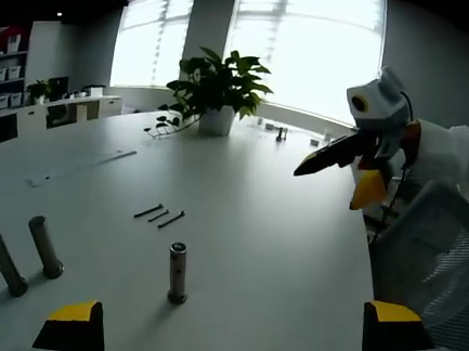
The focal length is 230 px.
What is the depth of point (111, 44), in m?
3.02
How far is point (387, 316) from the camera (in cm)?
7.6
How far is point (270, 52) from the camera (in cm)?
211.2
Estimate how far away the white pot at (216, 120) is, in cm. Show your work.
Actual span: about 12.9 cm
Edges: (199, 121), (232, 121)
Span in the image = 232 - 199 = 33 px
Depth = focal length * actual span / span in the image = 230 * 12.9 / 33 = 89.9 cm
